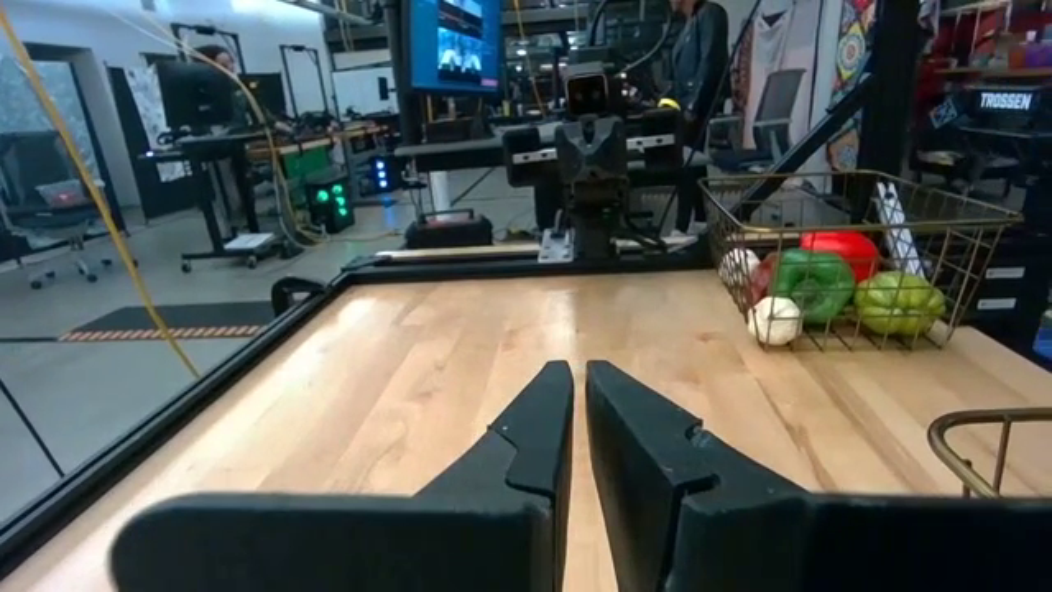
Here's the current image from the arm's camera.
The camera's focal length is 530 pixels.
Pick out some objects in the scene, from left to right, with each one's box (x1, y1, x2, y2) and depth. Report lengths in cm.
1. office chair: [0, 132, 100, 289], 429.0 cm
2. standing desk: [0, 271, 1052, 592], 49.2 cm
3. black floor mat: [59, 301, 275, 342], 325.5 cm
4. standing desk: [140, 133, 281, 273], 387.7 cm
5. computer monitor: [156, 61, 233, 130], 380.2 cm
6. computer monitor: [408, 0, 503, 95], 147.6 cm
7. wire basket: [702, 171, 1021, 350], 55.1 cm
8. office chair: [708, 69, 805, 173], 367.7 cm
9. white garlic bulb: [718, 248, 761, 288], 63.3 cm
10. white garlic bulb: [748, 296, 802, 345], 50.0 cm
11. green bell pepper: [769, 248, 855, 324], 51.6 cm
12. red tomato: [801, 230, 879, 283], 56.5 cm
13. green bell pepper: [855, 271, 945, 335], 48.6 cm

